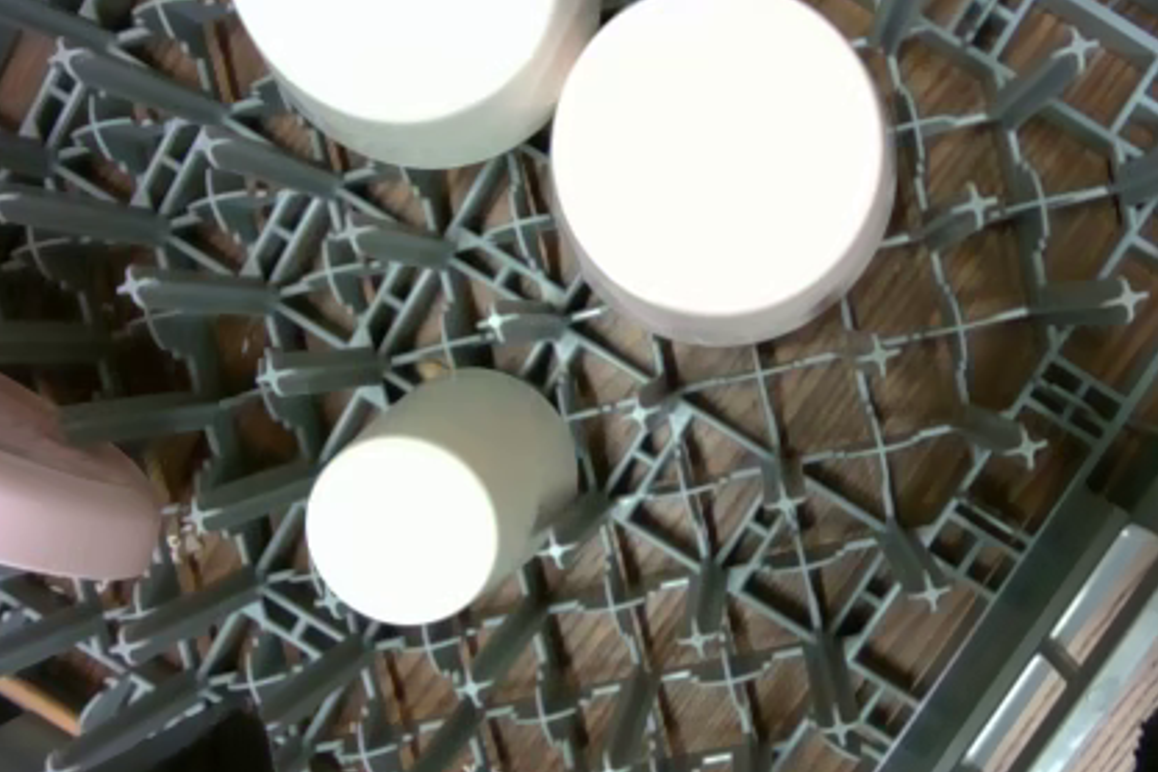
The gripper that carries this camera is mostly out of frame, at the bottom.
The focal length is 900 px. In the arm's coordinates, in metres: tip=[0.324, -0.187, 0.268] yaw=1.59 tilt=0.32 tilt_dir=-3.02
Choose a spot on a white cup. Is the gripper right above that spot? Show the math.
White cup: pixel (440, 492)
Where the gripper would land: (726, 438)
Offset right in the picture ≈ -0.081 m
Offset up in the picture ≈ -0.004 m
Picture right, in the arm's axes = (cos(yaw), sin(yaw)) = (cos(1.59), sin(1.59)) = (-0.019, 1.000)
Picture up, in the arm's axes = (-sin(yaw), cos(yaw)) = (-1.000, -0.019)
Move = offset right * picture right + offset up * picture up = -0.081 * (-0.019, 1.000) + (-0.004) * (-1.000, -0.019) = (0.006, -0.081) m
Target = tip + move = (0.324, -0.187) + (0.006, -0.081) = (0.330, -0.268) m
Length of the move = sqrt(0.006^2 + (-0.081)^2) = 0.081 m
Lined up (within 0.02 m)? 0.081 >= 0.02, so no
